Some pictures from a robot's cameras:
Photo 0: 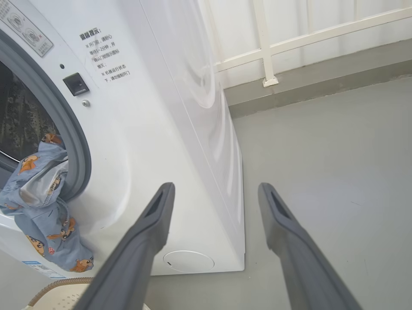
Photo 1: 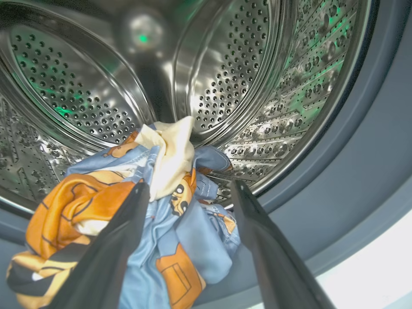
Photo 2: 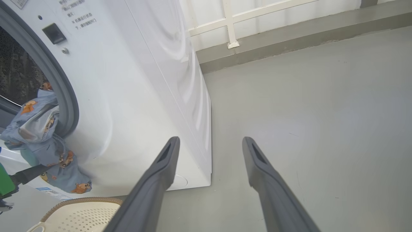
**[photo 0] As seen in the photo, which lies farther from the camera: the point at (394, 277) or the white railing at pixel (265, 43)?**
the white railing at pixel (265, 43)

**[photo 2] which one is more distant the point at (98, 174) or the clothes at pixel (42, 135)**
I think the point at (98, 174).

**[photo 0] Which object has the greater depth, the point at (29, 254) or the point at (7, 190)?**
The point at (29, 254) is further away.

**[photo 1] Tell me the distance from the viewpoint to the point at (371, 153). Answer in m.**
It's roughly 0.132 metres from the lens.

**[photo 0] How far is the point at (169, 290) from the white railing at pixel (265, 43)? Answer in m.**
Estimated: 0.969 metres.

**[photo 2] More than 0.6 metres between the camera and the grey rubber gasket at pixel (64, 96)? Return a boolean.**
False

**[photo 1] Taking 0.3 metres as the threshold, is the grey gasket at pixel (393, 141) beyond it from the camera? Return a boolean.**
False

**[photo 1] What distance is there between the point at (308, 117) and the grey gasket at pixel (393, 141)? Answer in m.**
About 0.211 metres, straight-line.

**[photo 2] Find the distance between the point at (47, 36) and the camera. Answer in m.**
I'd say 0.202 metres.

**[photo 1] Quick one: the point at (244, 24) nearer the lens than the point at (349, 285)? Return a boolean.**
False

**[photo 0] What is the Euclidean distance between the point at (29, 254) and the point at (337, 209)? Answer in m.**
Around 0.772 metres.

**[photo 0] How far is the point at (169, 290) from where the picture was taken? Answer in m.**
I'd estimate 0.499 metres.

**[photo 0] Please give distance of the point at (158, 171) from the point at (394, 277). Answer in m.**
They're about 0.461 metres apart.

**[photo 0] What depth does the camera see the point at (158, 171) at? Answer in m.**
The point at (158, 171) sits about 0.290 metres away.

